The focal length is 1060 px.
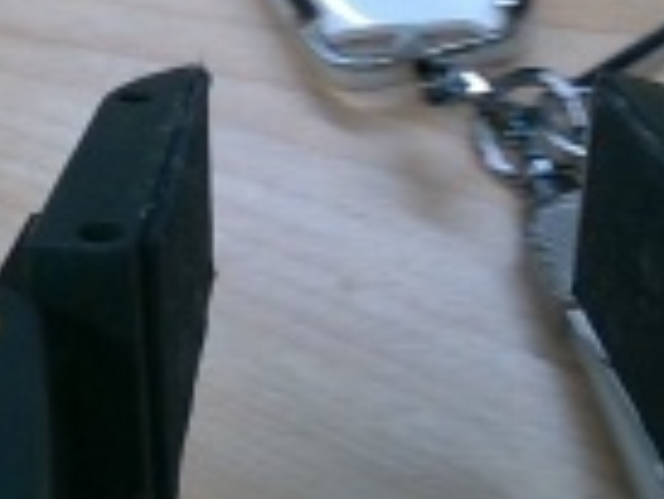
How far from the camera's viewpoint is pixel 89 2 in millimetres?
178

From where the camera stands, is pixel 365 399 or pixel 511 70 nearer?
pixel 365 399

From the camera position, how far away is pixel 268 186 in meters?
0.161

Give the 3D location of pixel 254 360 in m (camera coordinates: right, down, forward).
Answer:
(-0.011, 0.015, 0.149)

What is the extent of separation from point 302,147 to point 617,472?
2.56 inches

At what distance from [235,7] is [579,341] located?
79mm

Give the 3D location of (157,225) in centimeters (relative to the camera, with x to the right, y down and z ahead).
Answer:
(-1.3, -0.2, 7.8)

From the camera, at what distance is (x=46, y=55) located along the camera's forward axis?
0.173 metres

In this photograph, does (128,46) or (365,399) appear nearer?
(365,399)

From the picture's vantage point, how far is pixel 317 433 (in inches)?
5.69

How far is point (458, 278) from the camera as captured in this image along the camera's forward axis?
0.505 ft

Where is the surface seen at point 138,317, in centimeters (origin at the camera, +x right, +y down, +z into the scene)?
(-1.4, 0.5, 7.6)

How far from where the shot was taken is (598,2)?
0.175 metres

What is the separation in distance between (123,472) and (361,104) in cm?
9.8

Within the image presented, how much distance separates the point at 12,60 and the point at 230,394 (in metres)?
0.070

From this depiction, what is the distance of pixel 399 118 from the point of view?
0.166 m

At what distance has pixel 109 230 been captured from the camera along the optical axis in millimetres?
77

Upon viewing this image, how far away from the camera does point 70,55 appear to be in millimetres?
173

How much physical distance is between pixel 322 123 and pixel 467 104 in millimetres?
23
